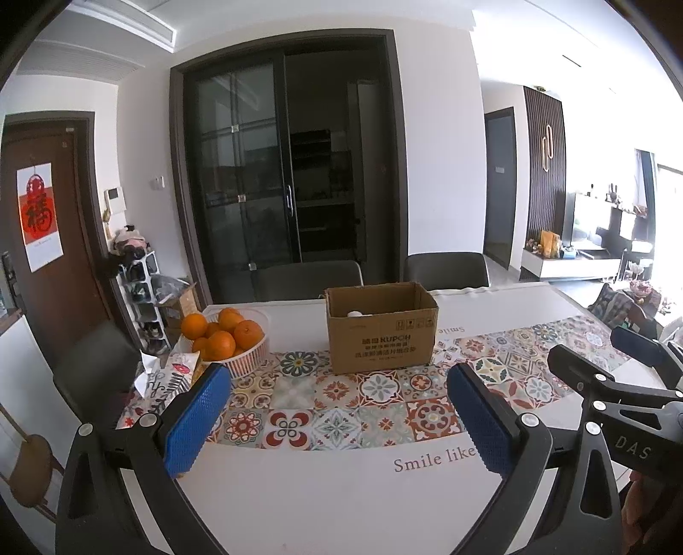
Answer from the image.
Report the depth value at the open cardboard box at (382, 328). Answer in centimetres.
It's about 52.7 cm away.
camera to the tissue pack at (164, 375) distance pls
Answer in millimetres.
370 mm.
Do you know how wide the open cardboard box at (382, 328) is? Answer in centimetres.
I'd put it at 23.3 cm.
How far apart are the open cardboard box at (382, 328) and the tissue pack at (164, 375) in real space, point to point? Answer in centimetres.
Looks like 43.0 cm.
